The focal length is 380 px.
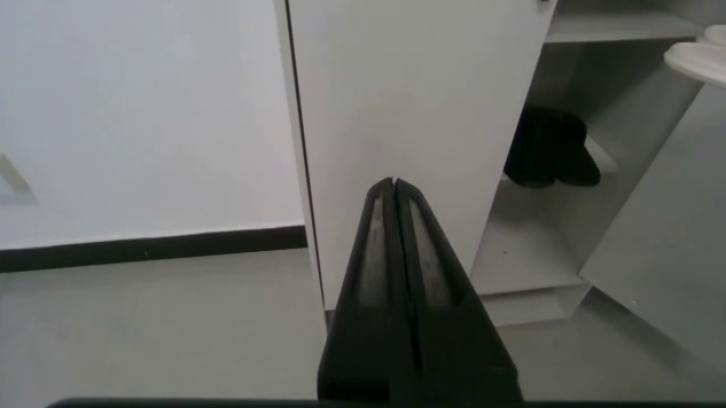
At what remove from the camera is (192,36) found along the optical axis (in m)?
0.567

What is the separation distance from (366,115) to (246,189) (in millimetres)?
465

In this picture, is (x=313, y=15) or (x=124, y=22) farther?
(x=124, y=22)

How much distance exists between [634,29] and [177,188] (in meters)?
0.774

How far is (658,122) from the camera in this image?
1.674ft

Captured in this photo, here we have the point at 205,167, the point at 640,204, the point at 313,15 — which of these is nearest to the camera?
the point at 313,15

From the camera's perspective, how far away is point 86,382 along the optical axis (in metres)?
0.676

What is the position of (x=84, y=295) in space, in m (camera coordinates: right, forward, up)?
(-0.595, 0.794, -0.195)

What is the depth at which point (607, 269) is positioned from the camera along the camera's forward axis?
62.6 cm

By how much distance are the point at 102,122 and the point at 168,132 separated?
0.103 meters

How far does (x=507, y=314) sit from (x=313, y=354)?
1.279 ft

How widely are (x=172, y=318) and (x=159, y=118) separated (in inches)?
15.64

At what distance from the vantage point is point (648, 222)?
541 mm

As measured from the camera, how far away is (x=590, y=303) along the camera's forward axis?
79.5cm

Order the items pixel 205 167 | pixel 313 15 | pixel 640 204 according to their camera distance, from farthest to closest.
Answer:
1. pixel 205 167
2. pixel 640 204
3. pixel 313 15

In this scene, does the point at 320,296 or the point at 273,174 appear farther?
the point at 273,174

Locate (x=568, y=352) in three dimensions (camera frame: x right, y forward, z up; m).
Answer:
(0.397, 0.717, -0.287)

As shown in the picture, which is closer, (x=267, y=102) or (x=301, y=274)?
(x=267, y=102)

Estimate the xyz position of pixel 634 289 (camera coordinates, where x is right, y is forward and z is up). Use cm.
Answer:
(44.1, 60.2, -13.9)

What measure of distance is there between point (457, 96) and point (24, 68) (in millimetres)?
647

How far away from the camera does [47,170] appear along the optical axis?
68.4 centimetres

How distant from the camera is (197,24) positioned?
0.558 metres

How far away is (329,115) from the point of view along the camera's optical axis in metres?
0.364
